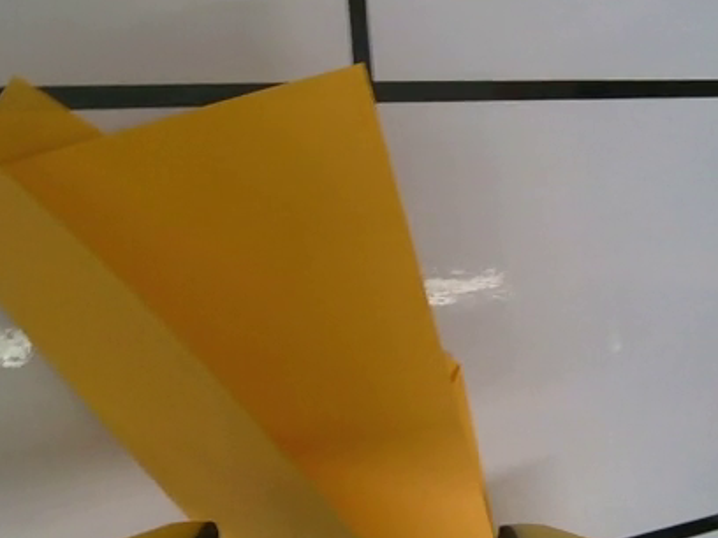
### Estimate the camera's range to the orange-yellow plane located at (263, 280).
It's about 11.3 centimeters away.

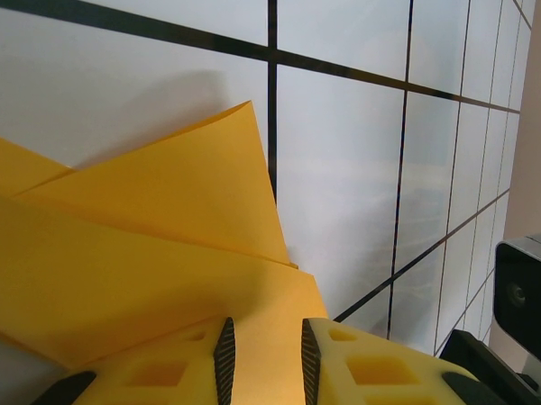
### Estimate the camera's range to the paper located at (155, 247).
It's about 7.5 centimeters away.

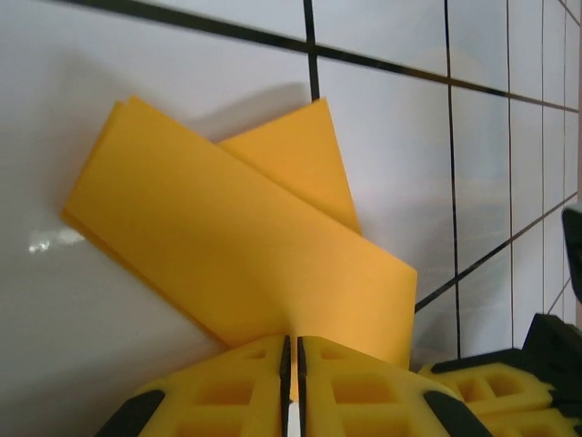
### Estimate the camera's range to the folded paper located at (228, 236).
It's about 8.3 centimeters away.

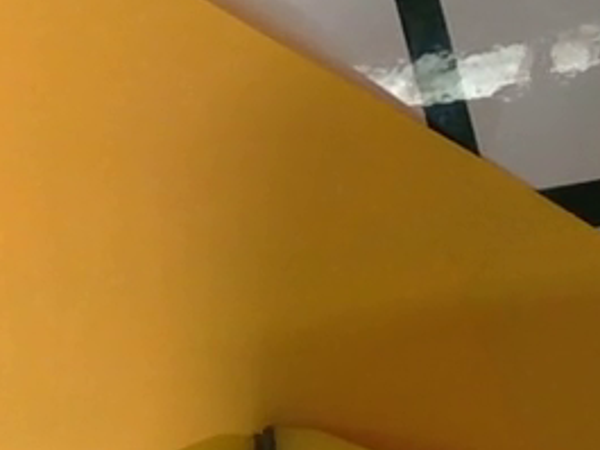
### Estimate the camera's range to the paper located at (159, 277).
It's about 9.6 centimeters away.

